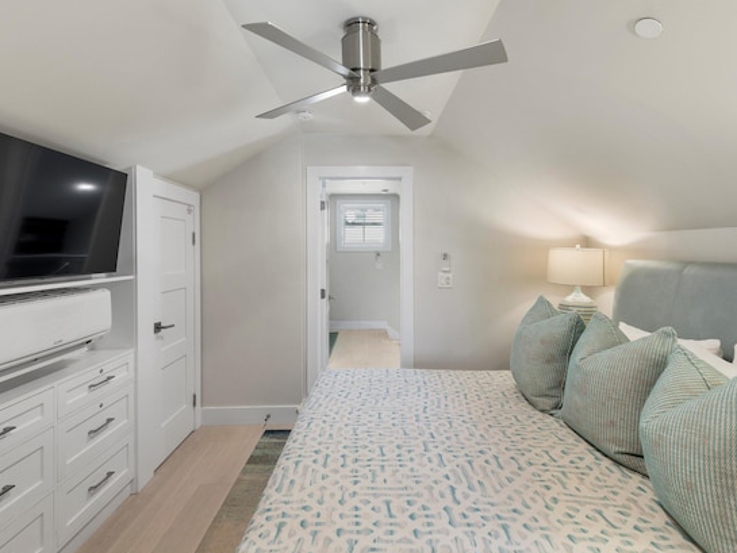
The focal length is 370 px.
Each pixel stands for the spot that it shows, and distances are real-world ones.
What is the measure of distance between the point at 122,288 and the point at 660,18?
2.88 meters

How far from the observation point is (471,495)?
3.77 feet

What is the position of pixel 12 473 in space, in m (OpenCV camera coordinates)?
(-1.43, 0.79, 1.54)

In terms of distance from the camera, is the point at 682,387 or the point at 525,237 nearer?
the point at 682,387

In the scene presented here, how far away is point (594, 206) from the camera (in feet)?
8.49

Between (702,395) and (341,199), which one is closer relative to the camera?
(702,395)

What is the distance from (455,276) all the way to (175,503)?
101 inches

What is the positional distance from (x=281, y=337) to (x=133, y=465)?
133cm

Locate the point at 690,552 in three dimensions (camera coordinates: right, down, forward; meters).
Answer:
(0.81, 0.69, 0.91)

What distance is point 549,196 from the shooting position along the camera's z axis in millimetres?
2930

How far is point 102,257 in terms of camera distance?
2.13 m

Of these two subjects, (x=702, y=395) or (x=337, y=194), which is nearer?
(x=702, y=395)

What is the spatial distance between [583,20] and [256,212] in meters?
2.61

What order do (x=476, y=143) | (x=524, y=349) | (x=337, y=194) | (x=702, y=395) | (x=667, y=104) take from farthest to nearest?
(x=337, y=194) > (x=476, y=143) > (x=524, y=349) > (x=667, y=104) > (x=702, y=395)

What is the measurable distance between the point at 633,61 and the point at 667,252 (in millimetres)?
1384

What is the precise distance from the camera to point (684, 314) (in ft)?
6.16

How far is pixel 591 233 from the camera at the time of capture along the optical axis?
3.05 metres

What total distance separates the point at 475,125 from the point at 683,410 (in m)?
2.19

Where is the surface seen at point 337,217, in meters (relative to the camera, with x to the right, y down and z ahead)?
(-0.53, -1.03, 6.46)

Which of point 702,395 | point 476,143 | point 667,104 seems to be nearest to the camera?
point 702,395

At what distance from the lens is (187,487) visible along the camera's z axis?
2.41 meters

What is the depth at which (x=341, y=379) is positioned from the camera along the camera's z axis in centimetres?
224

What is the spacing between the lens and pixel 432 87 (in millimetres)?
2315
